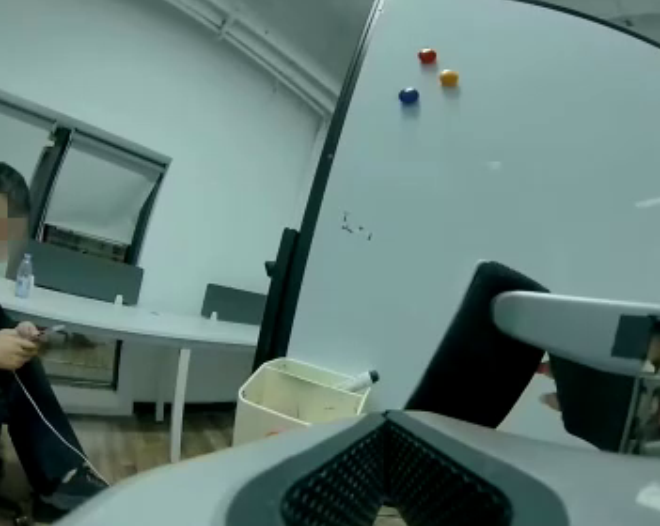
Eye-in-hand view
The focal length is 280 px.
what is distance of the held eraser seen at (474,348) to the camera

141 mm

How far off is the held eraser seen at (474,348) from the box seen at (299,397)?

218 mm

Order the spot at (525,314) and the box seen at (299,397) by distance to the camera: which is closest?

the spot at (525,314)

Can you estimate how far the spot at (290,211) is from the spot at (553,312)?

2537 mm

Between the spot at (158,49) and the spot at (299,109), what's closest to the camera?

the spot at (158,49)

